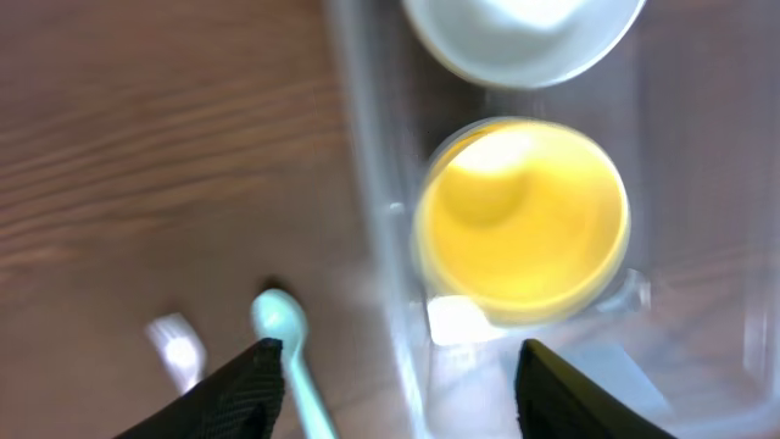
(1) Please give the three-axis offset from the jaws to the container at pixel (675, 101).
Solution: In gripper coordinates, the offset from the fingertips to the container at pixel (675, 101) is 0.184m right, 0.029m up and 0.193m forward.
